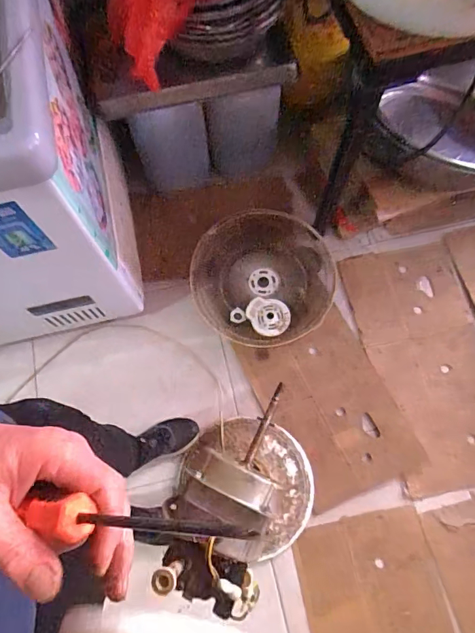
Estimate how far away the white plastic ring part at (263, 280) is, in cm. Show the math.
Endpoints: (248, 282), (279, 282)
Real size: about 10.2 cm
Size in pixels = 279 - 248 = 31 px
Focal length: about 430 px
Distance = focal length * real size / size in pixels = 430 * 10.2 / 31 = 141.5 cm
